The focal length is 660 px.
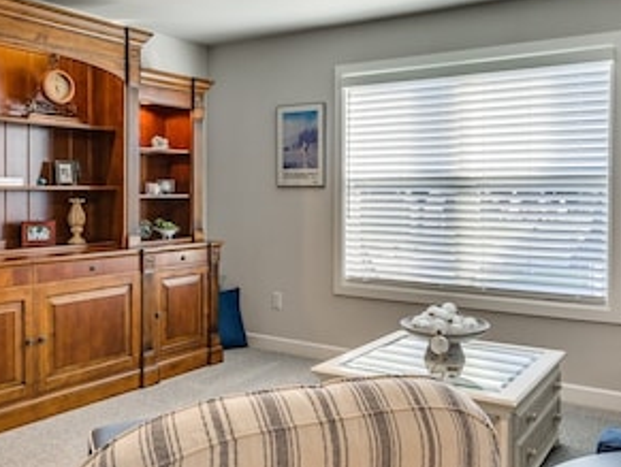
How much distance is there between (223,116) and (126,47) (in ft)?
4.40

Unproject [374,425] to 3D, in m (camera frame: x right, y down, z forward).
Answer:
(0.09, 0.27, 0.94)

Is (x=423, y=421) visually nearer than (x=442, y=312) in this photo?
Yes

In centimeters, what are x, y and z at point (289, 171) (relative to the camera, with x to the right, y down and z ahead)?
(-16, -48, 511)

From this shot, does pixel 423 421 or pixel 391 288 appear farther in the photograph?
pixel 391 288

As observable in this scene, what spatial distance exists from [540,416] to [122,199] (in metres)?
2.85

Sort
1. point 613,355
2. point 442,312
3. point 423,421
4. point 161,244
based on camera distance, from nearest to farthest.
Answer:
point 423,421, point 442,312, point 613,355, point 161,244

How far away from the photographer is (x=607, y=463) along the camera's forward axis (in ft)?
4.28

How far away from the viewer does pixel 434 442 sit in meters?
0.97

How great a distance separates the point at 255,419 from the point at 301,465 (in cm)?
9

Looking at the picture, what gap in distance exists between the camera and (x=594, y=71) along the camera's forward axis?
380cm

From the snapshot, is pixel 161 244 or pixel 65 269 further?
pixel 161 244

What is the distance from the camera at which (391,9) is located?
4331 mm

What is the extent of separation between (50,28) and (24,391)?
6.63ft

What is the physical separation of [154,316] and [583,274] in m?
2.71

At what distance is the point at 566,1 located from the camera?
3.86 m

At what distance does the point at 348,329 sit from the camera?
4899 millimetres

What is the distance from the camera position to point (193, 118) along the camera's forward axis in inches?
194

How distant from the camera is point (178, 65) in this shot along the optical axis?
17.2 feet

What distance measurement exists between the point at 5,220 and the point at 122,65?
122 cm

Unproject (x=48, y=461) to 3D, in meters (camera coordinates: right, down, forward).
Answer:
(-1.23, 1.07, 3.22)

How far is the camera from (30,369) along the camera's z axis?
12.1 feet

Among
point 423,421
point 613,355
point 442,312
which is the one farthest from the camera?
point 613,355
